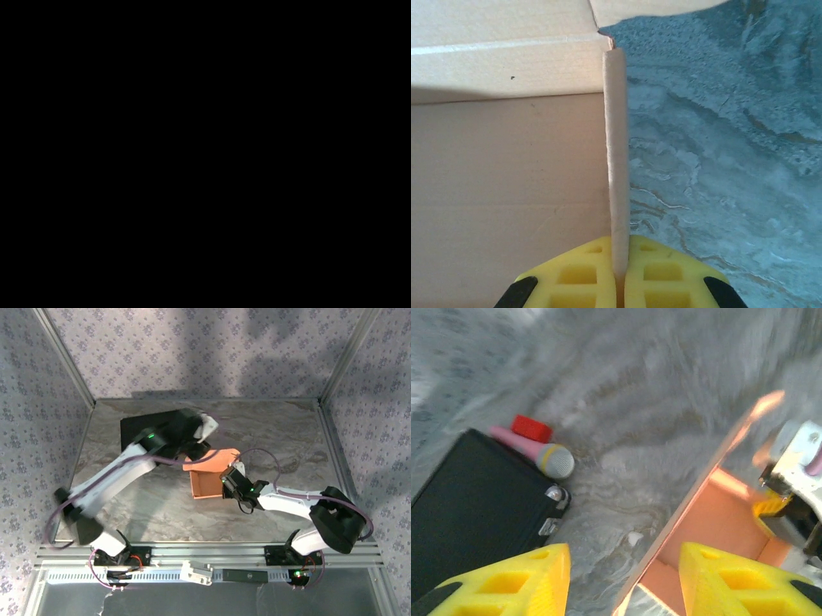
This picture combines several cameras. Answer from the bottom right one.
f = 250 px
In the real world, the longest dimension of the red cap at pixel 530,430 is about 6.6 cm.
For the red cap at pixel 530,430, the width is 3.1 cm.
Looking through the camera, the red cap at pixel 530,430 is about 40.5 cm away.
